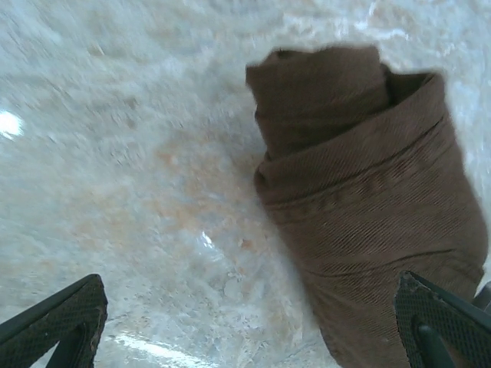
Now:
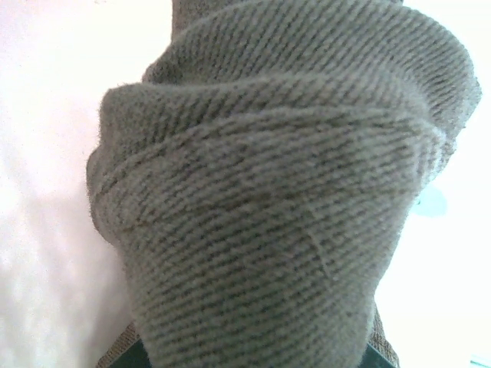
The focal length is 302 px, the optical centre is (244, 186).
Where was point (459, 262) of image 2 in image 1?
out of view
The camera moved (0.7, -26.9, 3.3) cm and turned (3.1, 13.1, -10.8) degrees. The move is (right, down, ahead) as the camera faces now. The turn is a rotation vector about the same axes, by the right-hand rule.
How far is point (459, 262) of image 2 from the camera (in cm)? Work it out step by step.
Match in image 1: out of view, so can't triangulate
Estimated depth ≈ 49.1 cm
